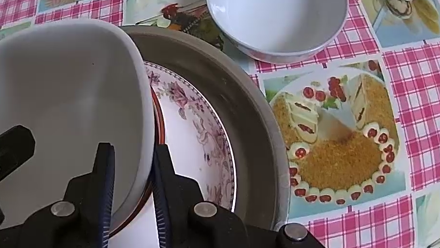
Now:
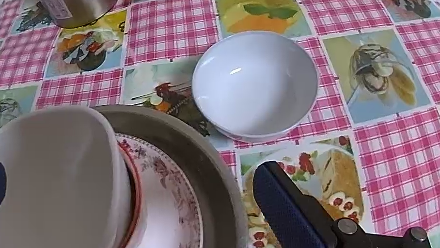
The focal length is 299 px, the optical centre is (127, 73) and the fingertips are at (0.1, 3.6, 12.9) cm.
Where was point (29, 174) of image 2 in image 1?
[29, 111]
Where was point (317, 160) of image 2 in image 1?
[347, 85]
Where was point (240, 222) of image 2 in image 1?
[279, 154]
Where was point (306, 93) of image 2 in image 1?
[332, 10]
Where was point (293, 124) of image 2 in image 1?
[322, 43]
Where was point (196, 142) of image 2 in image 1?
[219, 63]
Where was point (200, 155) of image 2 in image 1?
[225, 78]
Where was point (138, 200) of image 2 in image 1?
[161, 133]
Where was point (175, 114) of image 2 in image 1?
[190, 34]
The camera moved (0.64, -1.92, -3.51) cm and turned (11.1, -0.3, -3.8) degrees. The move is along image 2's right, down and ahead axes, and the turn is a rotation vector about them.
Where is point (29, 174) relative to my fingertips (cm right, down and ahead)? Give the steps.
Same point in image 1: (29, 111)
Lens distortion: too large to triangulate
Depth by eye ≈ 17.5 cm
Right of the camera ≈ -6.2 cm
Down from the camera ≈ 6.4 cm
Offset = (right, down, depth) - fingertips = (-6.2, 6.4, 17.5) - (0.1, 3.6, 12.9) = (-6.3, 2.8, 4.6) cm
Between the fingers? no
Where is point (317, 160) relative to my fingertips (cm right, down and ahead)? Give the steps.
Same point in image 1: (347, 85)
Lens distortion: too large to triangulate
Depth by eye ≈ 22.2 cm
Right of the camera ≈ 17.2 cm
Down from the camera ≈ 7.8 cm
Offset = (right, down, depth) - fingertips = (17.2, 7.8, 22.2) - (0.1, 3.6, 12.9) = (17.1, 4.2, 9.3) cm
Between the fingers? no
